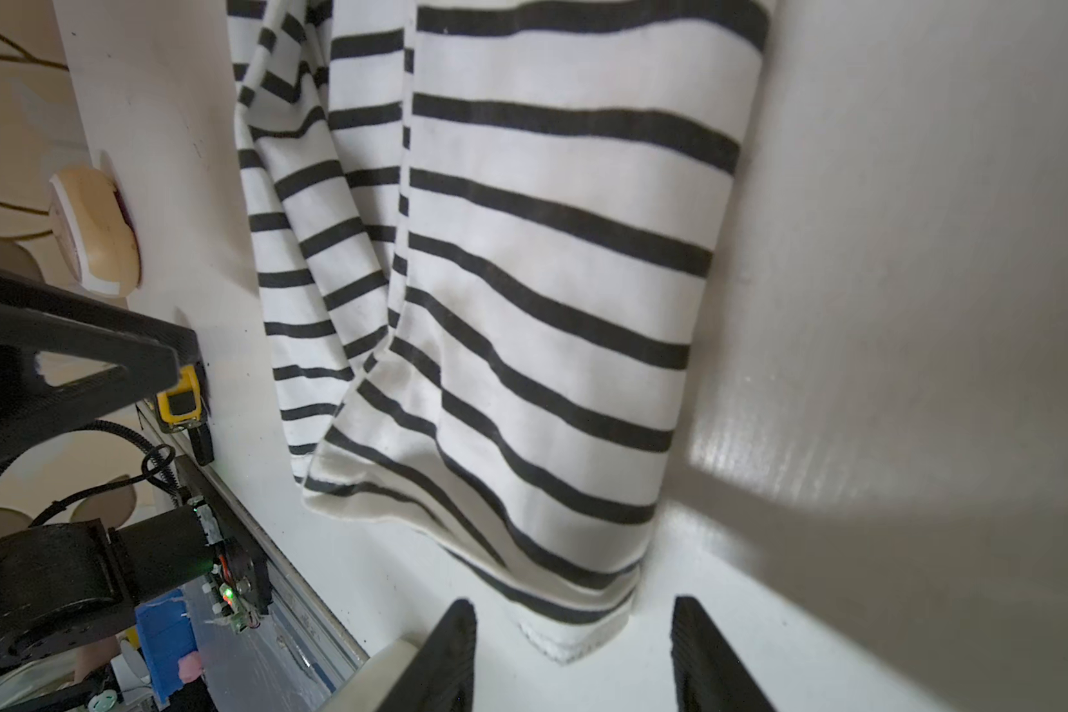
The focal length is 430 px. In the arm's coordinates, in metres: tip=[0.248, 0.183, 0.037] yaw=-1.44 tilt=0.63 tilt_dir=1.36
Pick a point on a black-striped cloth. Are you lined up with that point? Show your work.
Black-striped cloth: pixel (491, 154)
Going straight down, the gripper lands at: (608, 578)
Gap right in the image: about -0.032 m
Gap up in the image: about 0.095 m
Image right, in the arm's axes = (cos(yaw), sin(yaw)) = (cos(-1.44), sin(-1.44)) = (0.130, -0.991)
Image up, in the arm's axes = (-sin(yaw), cos(yaw)) = (0.991, 0.130)
Move = gap right * image right + gap up * image up = -0.032 * (0.130, -0.991) + 0.095 * (0.991, 0.130) = (0.090, 0.044) m
New position = tip + move = (0.248, 0.183) + (0.090, 0.044) = (0.338, 0.227) m
Distance to move = sqrt(0.090^2 + 0.044^2) = 0.100 m
Lined up (within 0.02 m)? 0.100 >= 0.02, so no
